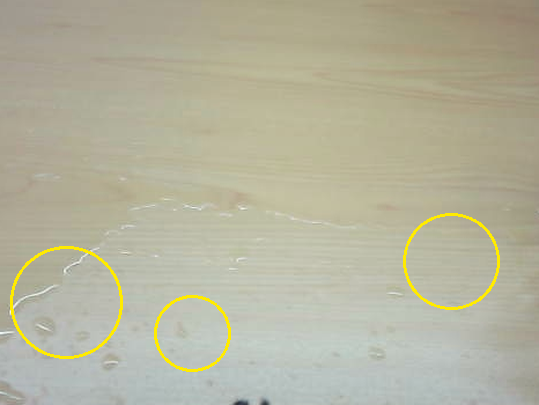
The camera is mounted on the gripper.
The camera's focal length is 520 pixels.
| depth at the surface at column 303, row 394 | 22.8 centimetres |
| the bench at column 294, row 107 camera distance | 43.9 centimetres |
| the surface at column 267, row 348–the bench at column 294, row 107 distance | 24.4 centimetres |
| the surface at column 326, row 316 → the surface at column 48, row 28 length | 44.6 centimetres |
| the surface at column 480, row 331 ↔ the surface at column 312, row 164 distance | 16.5 centimetres |
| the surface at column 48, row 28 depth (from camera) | 54.9 centimetres |
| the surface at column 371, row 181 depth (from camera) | 35.7 centimetres |
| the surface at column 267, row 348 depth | 24.6 centimetres |
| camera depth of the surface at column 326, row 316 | 26.2 centimetres |
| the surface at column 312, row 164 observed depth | 37.2 centimetres |
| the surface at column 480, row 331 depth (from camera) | 25.7 centimetres |
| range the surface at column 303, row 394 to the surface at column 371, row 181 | 17.2 centimetres |
